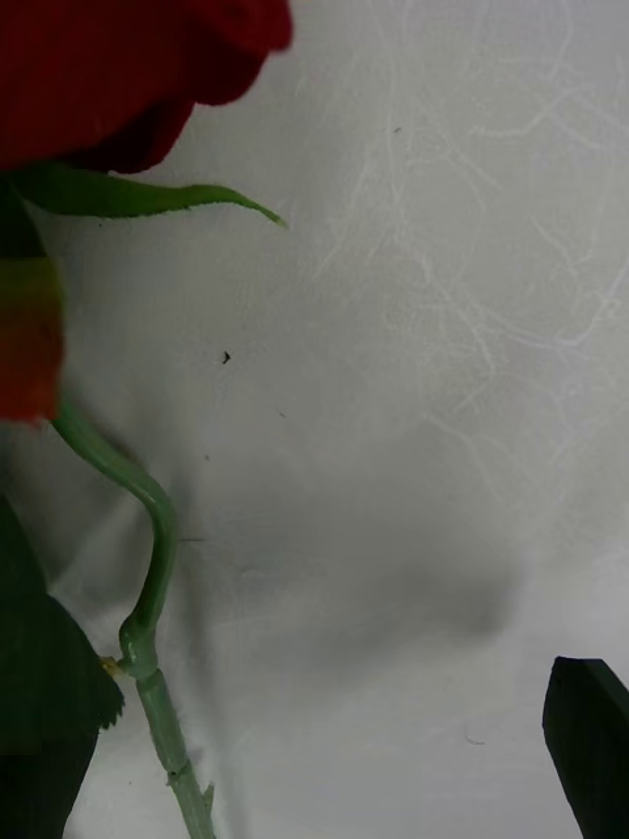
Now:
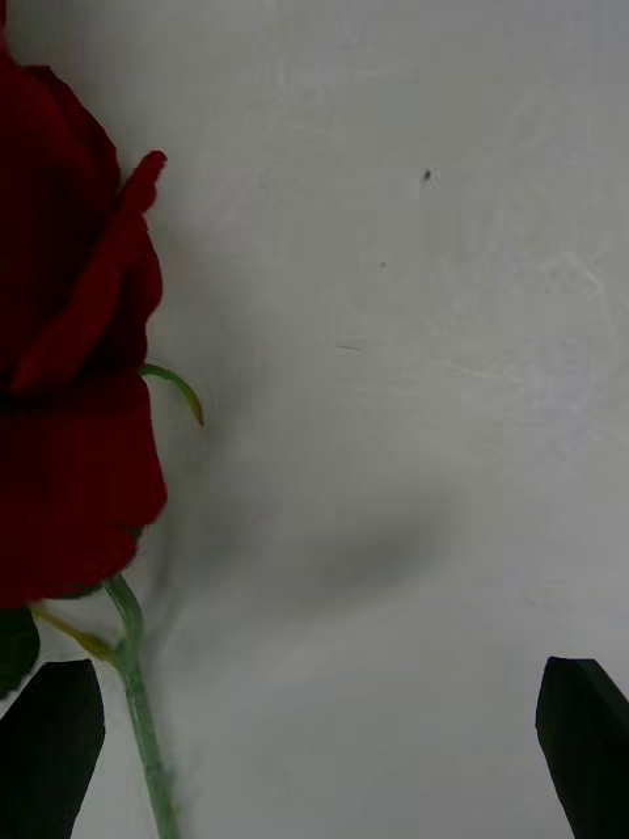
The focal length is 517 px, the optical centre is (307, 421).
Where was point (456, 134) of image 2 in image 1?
[251, 307]
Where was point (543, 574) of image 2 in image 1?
[462, 719]
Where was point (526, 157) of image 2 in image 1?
[346, 319]
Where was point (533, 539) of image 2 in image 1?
[444, 690]
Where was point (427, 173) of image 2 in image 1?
[227, 356]
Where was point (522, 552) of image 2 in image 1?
[434, 703]
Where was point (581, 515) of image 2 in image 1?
[494, 663]
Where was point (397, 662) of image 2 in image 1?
[323, 807]
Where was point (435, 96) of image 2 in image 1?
[213, 268]
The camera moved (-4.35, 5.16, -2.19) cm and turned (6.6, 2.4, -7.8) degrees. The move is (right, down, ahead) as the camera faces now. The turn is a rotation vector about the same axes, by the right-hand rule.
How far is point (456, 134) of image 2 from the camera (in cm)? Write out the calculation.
Same point in image 1: (251, 307)
Lens distortion: small
Without the rotation = (251, 307) rotated by (-6.6, -2.4, 7.8) degrees = (242, 360)
Disparity in y = 360 - 134 = 226 px
Pixels from centre = 360 - 421 = -61 px
Depth = (focal length * move down - pixels from centre * move ahead) / disparity = (517 * 5.16 - (-61) * (-2.19)) / 226 = (2667.72 - 133.59) / 226 = 2534.13 / 226 = 11.2 cm
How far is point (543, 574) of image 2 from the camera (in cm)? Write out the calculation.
Same point in image 1: (462, 719)
Lens distortion: small
Without the rotation = (462, 719) rotated by (-6.6, -2.4, 7.8) degrees = (401, 819)
Disparity in y = 819 - 574 = 245 px
Pixels from centre = 819 - 421 = 398 px
Depth = (focal length * move down - pixels from centre * move ahead) / disparity = (517 * 5.16 - 398 * (-2.19)) / 245 = (2667.72 - (-871.62)) / 245 = 3539.34 / 245 = 14.4 cm
